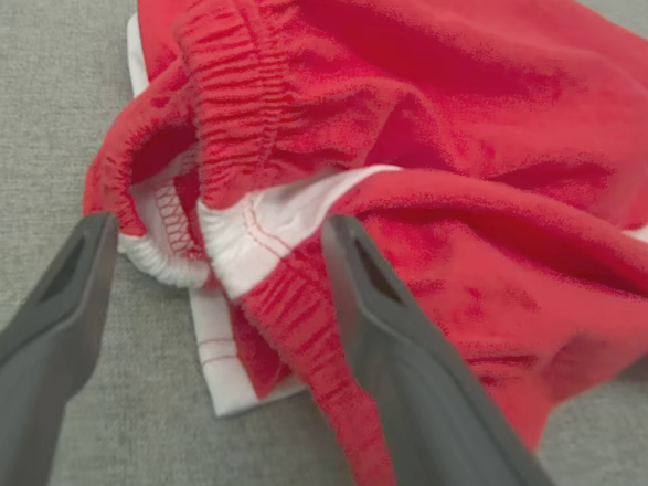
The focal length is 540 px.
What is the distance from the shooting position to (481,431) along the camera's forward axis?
0.224ft

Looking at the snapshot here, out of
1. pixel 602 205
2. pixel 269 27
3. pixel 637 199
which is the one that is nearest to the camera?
pixel 269 27

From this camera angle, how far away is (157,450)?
12.7 cm

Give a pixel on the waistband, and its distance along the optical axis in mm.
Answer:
(238, 88), 109 mm

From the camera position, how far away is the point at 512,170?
14.6cm

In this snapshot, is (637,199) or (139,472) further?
(637,199)

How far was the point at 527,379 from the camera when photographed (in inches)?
4.88

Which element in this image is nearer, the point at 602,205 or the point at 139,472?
the point at 139,472

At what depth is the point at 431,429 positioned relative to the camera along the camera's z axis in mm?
69

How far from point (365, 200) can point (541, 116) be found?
0.213 ft

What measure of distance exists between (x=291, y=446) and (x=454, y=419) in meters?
0.078

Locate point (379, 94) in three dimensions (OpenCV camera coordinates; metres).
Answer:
(0.012, -0.034, 0.124)

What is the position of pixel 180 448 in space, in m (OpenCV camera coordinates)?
(-0.034, 0.049, 0.129)

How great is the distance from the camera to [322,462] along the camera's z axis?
13.9 cm

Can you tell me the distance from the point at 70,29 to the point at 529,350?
0.633 feet

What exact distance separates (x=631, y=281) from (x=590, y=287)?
14 millimetres

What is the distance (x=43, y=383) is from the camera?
0.221 ft

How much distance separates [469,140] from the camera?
0.142 meters
